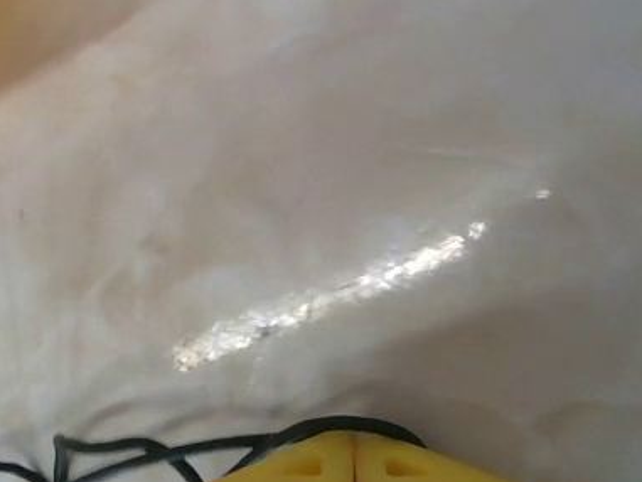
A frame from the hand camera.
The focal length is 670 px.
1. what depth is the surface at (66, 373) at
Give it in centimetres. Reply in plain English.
Looks like 11.5 cm.
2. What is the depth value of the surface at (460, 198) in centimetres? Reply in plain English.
It's about 8.4 cm away.
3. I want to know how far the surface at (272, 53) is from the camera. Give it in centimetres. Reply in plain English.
Close to 9.2 cm.
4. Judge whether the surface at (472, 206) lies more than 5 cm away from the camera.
Yep.
